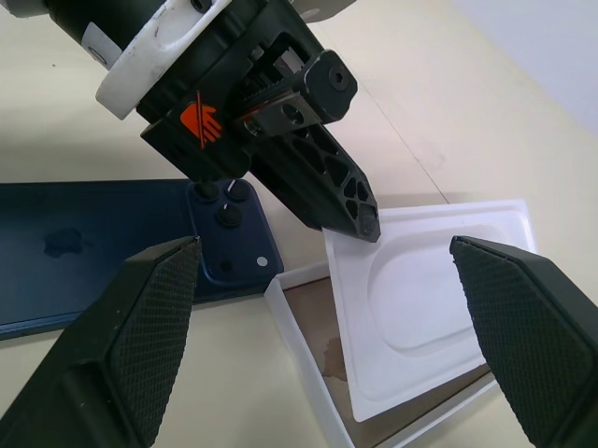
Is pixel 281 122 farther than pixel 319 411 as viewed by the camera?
No

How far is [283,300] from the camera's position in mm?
196

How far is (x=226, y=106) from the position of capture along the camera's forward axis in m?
0.113

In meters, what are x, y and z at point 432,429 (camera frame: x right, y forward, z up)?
(0.067, 0.177, -0.100)

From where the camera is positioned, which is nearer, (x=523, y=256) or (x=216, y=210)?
(x=523, y=256)

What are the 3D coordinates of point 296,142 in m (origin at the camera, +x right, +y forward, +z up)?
(0.001, 0.126, 0.028)

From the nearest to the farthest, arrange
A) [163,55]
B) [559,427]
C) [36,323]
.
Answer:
[559,427]
[163,55]
[36,323]

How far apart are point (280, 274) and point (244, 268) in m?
0.020

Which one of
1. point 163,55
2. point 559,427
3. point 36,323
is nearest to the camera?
point 559,427

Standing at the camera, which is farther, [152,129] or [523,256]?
[152,129]

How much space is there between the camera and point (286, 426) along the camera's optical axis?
0.165 meters

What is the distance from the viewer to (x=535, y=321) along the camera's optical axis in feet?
0.221

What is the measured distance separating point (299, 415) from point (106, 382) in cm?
13.4

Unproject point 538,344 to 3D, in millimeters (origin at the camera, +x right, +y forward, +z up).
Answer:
(45, 67, -22)

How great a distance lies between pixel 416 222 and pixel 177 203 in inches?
5.11

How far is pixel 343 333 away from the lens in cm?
15.1

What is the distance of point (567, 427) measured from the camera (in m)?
0.061

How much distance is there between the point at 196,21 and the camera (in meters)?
0.097

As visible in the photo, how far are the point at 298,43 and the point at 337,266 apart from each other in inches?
3.38

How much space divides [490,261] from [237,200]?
0.162 meters

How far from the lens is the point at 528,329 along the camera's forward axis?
6.9 centimetres

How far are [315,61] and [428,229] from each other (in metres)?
0.112

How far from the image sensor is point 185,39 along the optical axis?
0.315ft
